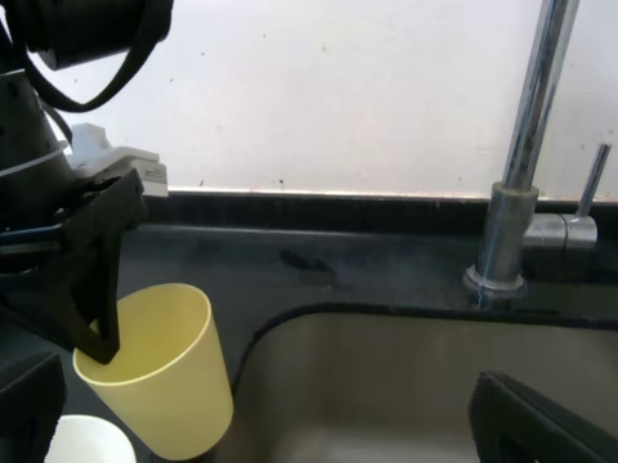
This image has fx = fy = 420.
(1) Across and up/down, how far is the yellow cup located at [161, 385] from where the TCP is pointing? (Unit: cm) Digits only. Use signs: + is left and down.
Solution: 5.6, 9.2
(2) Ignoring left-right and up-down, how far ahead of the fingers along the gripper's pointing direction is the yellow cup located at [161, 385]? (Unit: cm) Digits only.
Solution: 8.2
